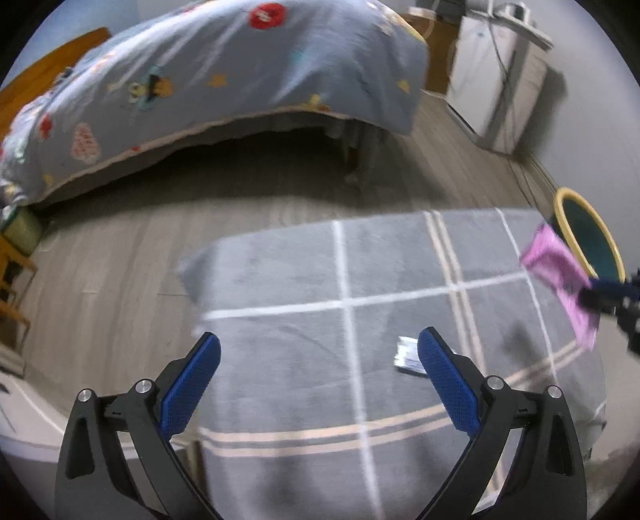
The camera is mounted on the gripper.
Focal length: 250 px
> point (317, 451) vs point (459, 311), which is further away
Point (459, 311) is further.
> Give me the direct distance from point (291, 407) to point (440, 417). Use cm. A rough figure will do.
approx 14 cm
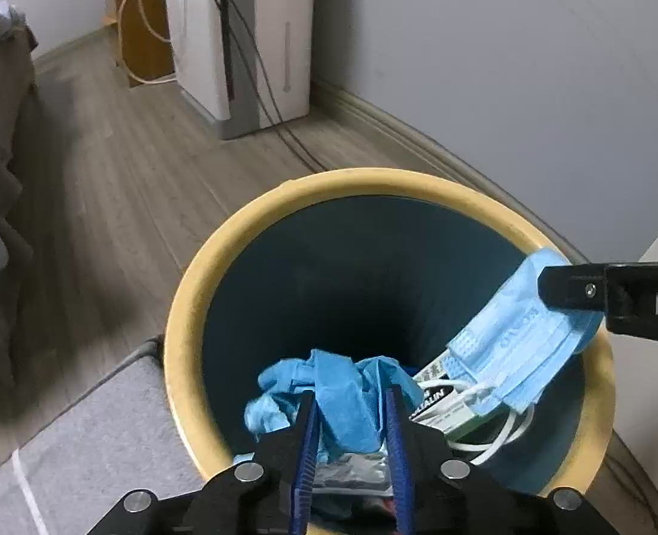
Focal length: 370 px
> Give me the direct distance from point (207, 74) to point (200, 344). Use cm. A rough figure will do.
approx 74 cm
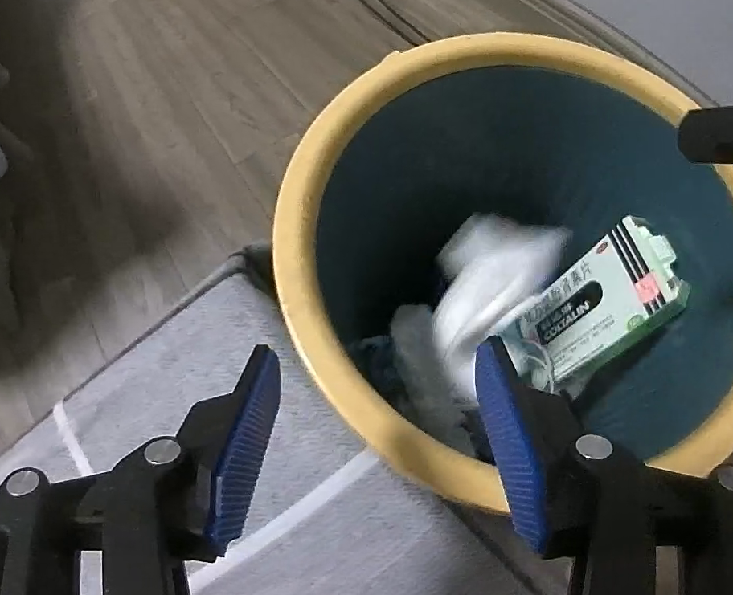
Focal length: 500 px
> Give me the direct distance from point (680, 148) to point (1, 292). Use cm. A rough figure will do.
approx 64 cm
